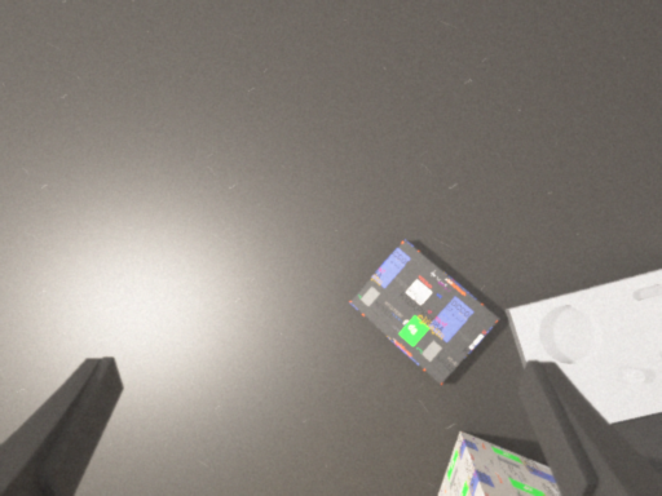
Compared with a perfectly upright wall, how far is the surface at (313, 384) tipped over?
90 degrees

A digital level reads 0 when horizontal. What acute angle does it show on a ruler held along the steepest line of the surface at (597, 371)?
0 degrees

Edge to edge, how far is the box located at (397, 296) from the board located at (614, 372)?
0.007 m

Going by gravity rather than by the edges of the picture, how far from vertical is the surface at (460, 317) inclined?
90 degrees

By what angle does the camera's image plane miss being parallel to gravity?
78 degrees

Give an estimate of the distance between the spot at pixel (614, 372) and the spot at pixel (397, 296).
0.145 m

